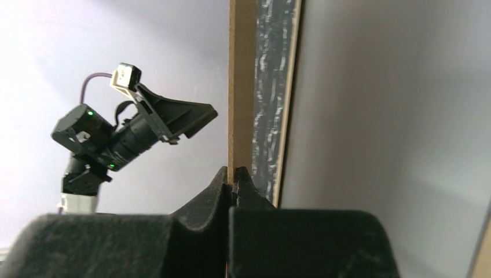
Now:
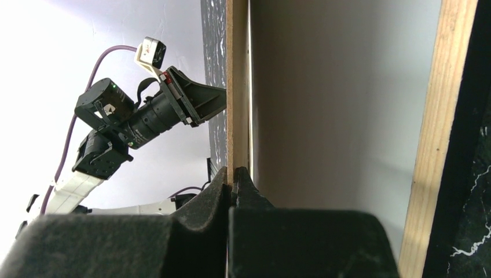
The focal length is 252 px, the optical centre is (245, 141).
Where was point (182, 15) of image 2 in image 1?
[222, 28]
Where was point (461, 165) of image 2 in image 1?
out of view
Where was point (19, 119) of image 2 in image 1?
[59, 109]
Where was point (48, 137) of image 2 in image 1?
hidden
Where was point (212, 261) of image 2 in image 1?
on the gripper
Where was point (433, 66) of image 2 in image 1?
out of view
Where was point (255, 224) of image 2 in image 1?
on the gripper
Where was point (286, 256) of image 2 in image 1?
on the gripper
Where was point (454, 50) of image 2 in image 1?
out of view
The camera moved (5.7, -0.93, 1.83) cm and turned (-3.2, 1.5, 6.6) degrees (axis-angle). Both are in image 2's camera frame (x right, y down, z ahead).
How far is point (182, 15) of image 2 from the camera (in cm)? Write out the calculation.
Same point in image 1: (222, 28)
Lens distortion: small
Without the rotation = (222, 28) rotated by (3.2, -1.5, -6.6) degrees = (201, 14)
Shift in x = 201 − 182 = 19 px
Pixels from centre = 201 − 245 = -44 px
Depth = (focal length × move right − pixels from centre × move ahead) ÷ shift = (252 × 5.7 − (-44) × 1.83) ÷ 19 = (1436.4 − (-80.52)) ÷ 19 = 1516.92 ÷ 19 = 79.8 cm
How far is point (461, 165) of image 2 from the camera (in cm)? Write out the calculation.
Same point in image 1: out of view, so can't triangulate
Estimated depth ≈ 12.7 cm
